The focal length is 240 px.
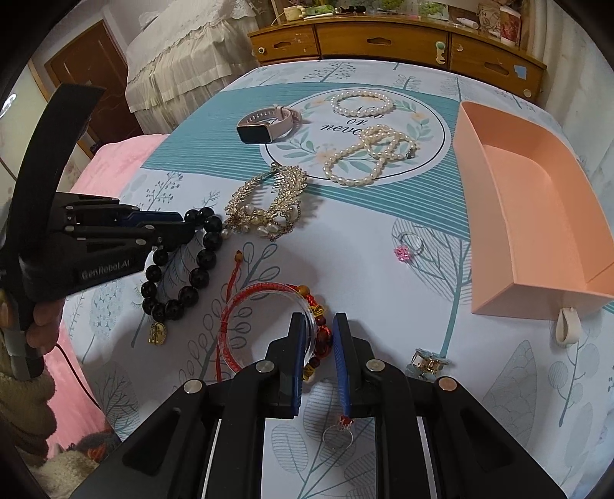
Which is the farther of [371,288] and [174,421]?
[371,288]

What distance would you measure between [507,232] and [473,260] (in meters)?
0.047

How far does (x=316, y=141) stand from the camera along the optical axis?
0.207 metres

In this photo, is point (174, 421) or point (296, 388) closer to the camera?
point (174, 421)

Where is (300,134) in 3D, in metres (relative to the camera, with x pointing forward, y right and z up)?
(0.217, -0.017, 0.135)

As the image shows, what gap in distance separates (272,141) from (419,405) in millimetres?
252

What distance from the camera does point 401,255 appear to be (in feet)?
0.454

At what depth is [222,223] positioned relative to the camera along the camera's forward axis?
0.575 ft

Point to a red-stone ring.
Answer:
[340, 434]

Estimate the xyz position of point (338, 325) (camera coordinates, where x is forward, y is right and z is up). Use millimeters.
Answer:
(105, 10, -28)

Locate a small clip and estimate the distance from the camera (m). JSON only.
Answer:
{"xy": [428, 363], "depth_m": 0.104}

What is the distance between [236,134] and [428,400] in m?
0.312

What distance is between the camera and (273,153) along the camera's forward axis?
212 millimetres

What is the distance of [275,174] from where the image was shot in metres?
0.195

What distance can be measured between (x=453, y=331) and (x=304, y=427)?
9.9cm

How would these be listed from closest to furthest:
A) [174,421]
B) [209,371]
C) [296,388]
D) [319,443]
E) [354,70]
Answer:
[174,421]
[296,388]
[319,443]
[209,371]
[354,70]

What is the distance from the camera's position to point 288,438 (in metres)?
0.105

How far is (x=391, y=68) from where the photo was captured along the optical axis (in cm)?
28.5

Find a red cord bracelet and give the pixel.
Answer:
(246,299)

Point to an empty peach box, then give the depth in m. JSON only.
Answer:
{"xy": [484, 192], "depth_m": 0.112}

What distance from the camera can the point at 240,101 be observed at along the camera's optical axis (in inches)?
11.97

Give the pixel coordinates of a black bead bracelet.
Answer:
(200, 276)

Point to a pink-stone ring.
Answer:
(404,251)
